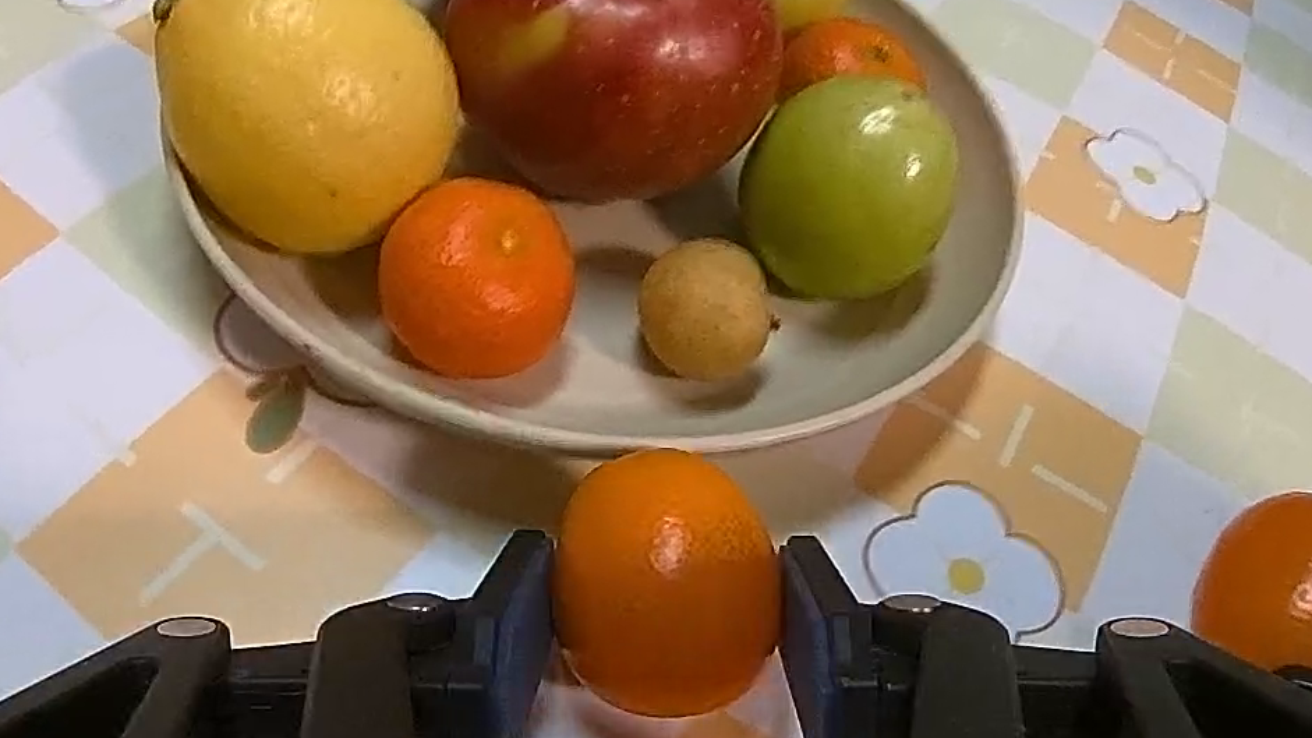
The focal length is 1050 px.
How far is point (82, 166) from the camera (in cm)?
21.6
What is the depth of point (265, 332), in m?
0.199
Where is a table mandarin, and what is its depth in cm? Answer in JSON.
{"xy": [664, 579], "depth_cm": 13.4}
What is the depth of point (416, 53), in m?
0.186
